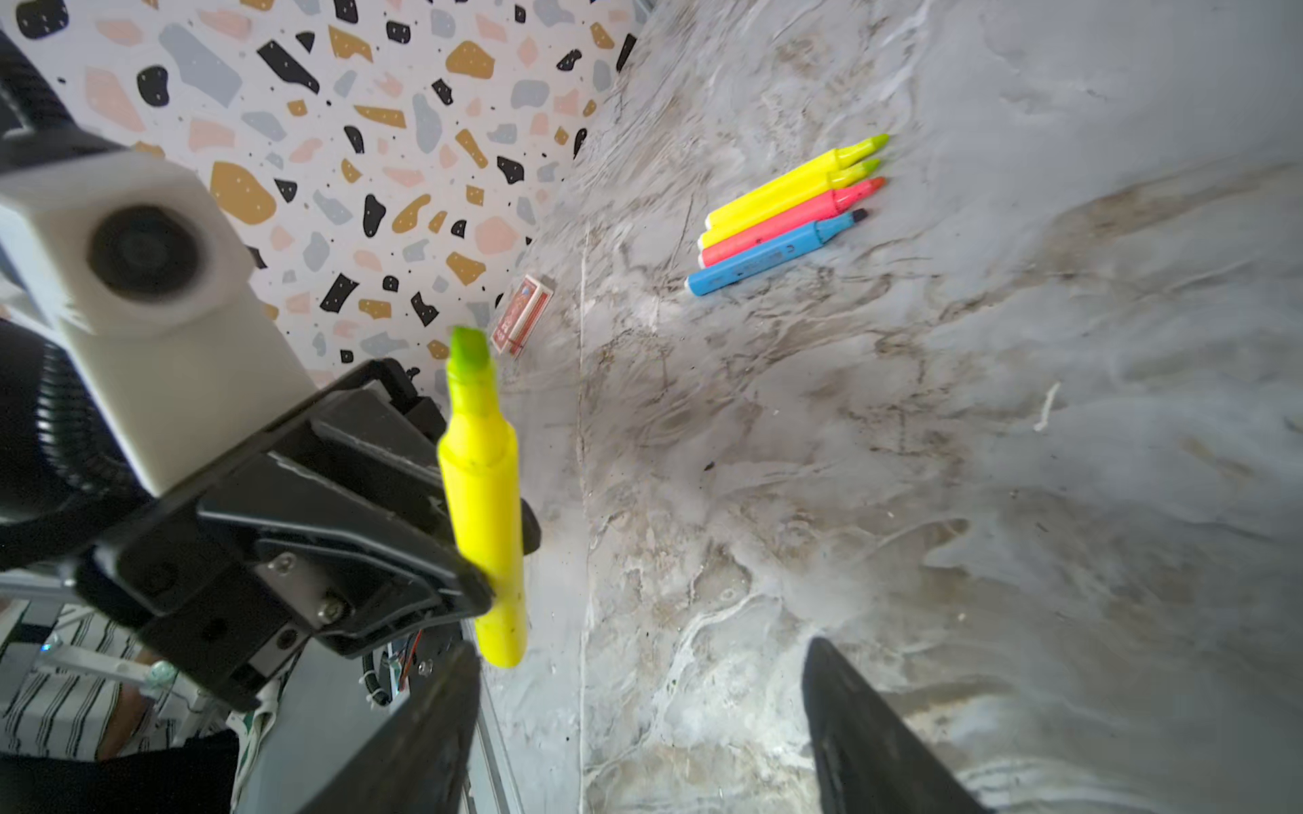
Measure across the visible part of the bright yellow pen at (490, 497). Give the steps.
Actual size ≈ 1.5 cm
Opposite edges: (447, 500), (520, 495)
Apparent size = √((520 − 447)² + (500 − 495)²) = 73 px
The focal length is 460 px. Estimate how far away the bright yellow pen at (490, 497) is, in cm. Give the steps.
Distance from the camera = focal length × actual size ÷ apparent size = 460 × 1.5 ÷ 73 = 9.5 cm
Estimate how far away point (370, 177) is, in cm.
59.9
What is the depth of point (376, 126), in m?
0.59
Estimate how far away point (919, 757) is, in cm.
6.4
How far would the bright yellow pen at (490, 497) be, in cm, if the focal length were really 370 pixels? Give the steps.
Distance from the camera = focal length × actual size ÷ apparent size = 370 × 1.5 ÷ 73 = 7.6 cm
